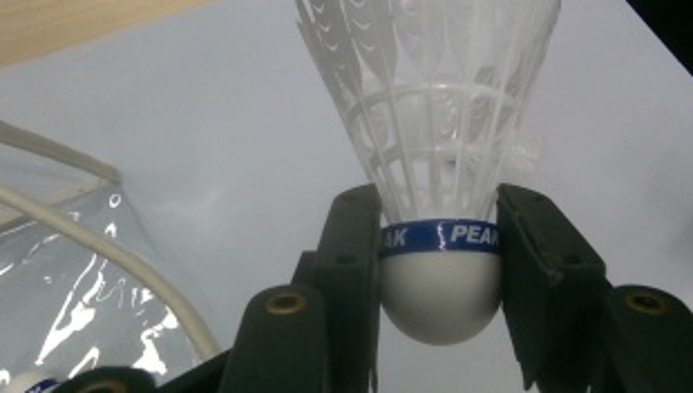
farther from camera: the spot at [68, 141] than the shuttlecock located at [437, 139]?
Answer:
Yes
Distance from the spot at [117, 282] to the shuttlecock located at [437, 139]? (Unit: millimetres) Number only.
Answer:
283
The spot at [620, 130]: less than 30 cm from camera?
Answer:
No
